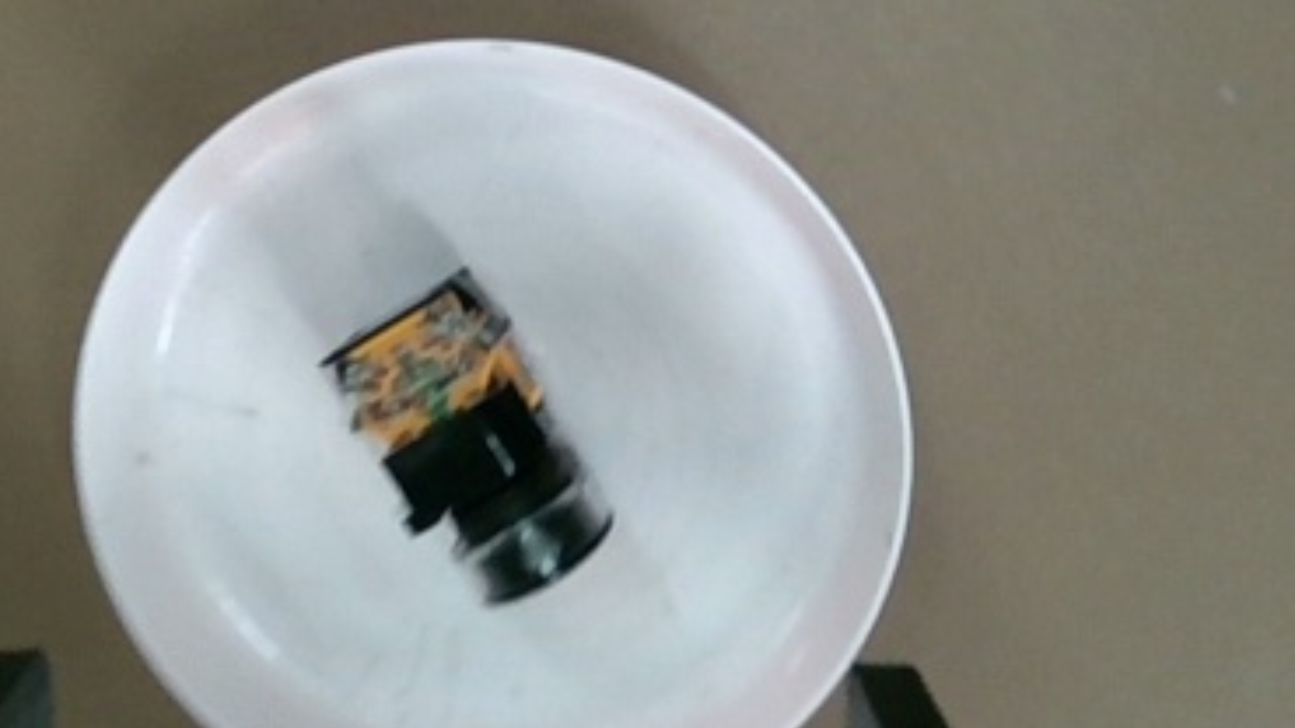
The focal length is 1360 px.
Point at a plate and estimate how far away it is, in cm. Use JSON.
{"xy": [264, 582], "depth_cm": 31.1}
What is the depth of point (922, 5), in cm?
28.9
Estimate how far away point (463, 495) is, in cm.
27.6
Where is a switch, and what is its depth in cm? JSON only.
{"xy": [463, 442], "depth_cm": 27.6}
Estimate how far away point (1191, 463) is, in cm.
30.0
